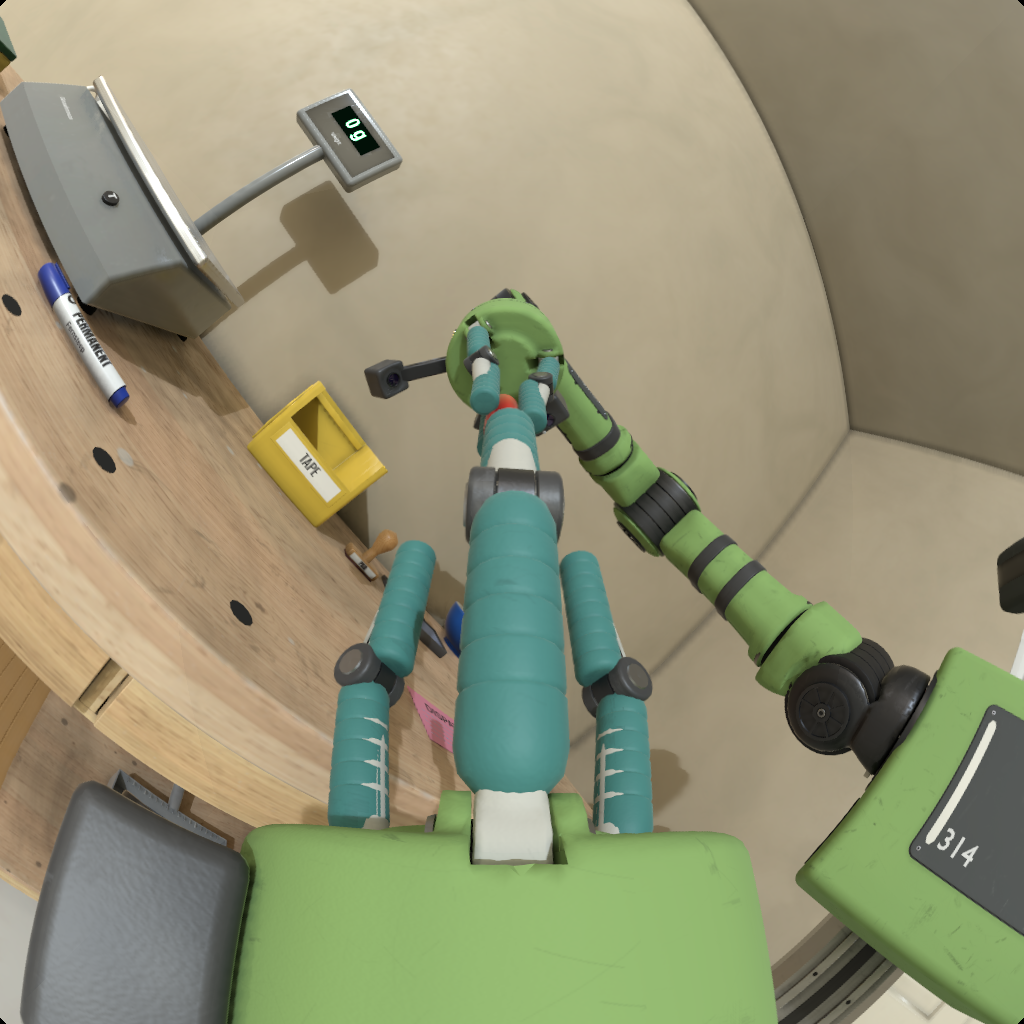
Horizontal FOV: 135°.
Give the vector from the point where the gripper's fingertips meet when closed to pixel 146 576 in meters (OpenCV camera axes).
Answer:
(-0.165, 0.020, 0.018)

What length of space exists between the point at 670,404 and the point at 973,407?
136.1 cm

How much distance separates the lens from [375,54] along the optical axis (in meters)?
0.500

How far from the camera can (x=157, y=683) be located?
5.99 inches

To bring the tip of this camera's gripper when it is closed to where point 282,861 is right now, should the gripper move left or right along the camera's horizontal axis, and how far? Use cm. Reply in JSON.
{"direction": "left", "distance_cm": 2.1}

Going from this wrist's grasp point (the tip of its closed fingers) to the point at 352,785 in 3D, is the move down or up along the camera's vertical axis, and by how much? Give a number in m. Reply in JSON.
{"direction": "down", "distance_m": 0.049}

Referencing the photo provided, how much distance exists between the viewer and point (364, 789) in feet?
0.248

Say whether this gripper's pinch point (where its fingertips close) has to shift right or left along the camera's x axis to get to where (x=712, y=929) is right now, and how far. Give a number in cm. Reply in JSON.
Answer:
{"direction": "right", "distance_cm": 2.3}

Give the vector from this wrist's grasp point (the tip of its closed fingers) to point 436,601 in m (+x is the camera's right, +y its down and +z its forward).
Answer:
(-0.162, 0.187, 0.796)

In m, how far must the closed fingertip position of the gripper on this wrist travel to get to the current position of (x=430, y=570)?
0.026

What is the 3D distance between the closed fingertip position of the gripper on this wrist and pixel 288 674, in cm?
17.5

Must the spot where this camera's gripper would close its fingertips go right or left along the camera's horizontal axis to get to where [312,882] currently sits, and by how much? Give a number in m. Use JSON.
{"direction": "left", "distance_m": 0.016}

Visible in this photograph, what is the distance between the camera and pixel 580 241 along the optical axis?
82.4 cm

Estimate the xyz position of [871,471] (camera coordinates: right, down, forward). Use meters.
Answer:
(1.513, -0.170, 1.382)

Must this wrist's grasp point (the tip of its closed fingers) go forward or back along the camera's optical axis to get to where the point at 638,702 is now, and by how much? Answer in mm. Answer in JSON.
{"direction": "back", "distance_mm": 28}

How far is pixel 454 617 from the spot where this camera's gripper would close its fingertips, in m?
0.701

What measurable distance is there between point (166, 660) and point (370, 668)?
14.2 centimetres

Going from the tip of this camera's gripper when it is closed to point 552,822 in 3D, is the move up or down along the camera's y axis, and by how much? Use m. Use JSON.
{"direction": "down", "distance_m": 0.024}

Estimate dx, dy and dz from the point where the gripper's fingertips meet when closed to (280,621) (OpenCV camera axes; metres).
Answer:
(-0.153, 0.064, 0.127)

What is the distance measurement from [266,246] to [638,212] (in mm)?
838
